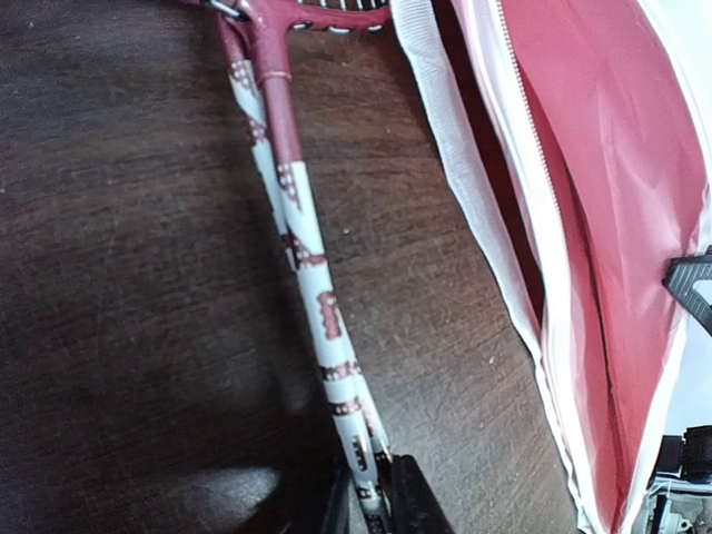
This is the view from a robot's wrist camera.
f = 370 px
Input: Okay, how far behind the spot at (147, 391) does the spot at (451, 235) sit? Reply in plain English.
Output: The spot at (451, 235) is farther by 7.3 cm.
Input: I need the actual distance from the spot at (512, 241) to the spot at (292, 373), not the on-screen one. Reply in plain English.
Output: It's about 11.7 cm.
Input: Compared with the spot at (292, 373), is the spot at (105, 170) farther from the camera? Return a boolean.
Output: false
